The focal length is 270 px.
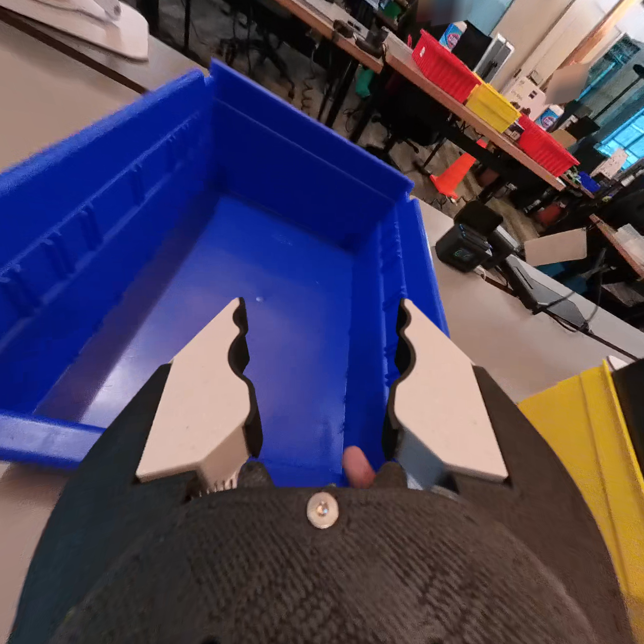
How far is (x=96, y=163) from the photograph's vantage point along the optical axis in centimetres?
13.0

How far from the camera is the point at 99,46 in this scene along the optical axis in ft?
1.110

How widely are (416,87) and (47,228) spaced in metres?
1.806

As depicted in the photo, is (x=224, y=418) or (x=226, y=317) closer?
(x=224, y=418)

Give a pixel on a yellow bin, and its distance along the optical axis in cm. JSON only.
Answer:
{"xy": [575, 435], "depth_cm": 25.9}

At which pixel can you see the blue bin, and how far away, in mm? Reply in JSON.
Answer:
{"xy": [104, 146], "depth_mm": 133}

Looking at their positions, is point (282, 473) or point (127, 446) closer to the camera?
point (127, 446)

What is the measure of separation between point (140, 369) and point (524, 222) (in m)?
5.089

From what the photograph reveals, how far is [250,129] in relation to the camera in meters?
0.257

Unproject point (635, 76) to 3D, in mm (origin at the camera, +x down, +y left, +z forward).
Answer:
(-3862, -4939, 4253)

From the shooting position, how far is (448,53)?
4.219 ft

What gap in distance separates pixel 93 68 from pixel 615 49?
25.327 ft

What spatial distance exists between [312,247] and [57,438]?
0.265 metres

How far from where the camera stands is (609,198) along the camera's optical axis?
279.4 centimetres

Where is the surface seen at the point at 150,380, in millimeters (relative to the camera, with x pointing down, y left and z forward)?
(18, 52, 82)

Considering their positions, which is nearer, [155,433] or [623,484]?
[155,433]

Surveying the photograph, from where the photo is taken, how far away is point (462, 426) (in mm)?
69

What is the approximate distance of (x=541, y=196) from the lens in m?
4.013

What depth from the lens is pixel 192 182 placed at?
0.248 meters
